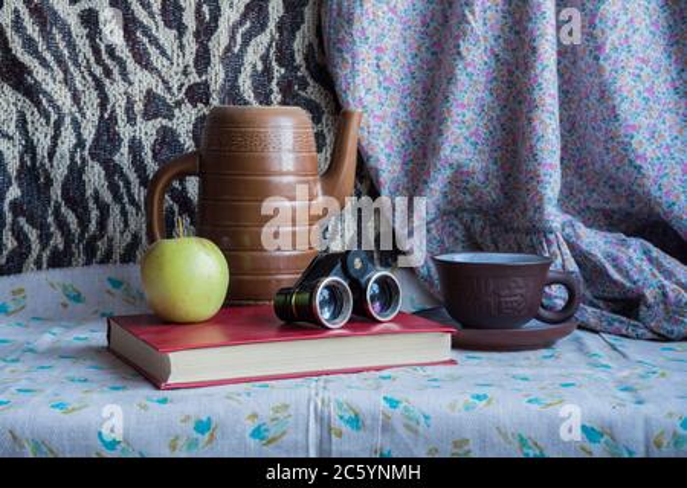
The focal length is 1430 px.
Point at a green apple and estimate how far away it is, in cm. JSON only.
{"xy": [185, 279], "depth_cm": 118.4}
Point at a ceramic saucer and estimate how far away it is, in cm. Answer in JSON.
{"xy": [504, 336], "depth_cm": 123.3}
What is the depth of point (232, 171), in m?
1.288
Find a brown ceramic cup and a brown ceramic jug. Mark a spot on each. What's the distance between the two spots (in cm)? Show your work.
Brown ceramic cup: pixel (501, 288), depth ≈ 123.2 cm
Brown ceramic jug: pixel (252, 179), depth ≈ 128.6 cm
Offset in the image plane ≈ 23.9 cm
Depth offset = 128.6 - 123.2 = 5.4 cm
Straight-line distance = sqrt(offset in the image plane^2 + depth offset^2) = sqrt(23.9^2 + 5.4^2) = 24.5 cm
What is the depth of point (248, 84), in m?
1.395
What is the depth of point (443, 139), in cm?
139.4
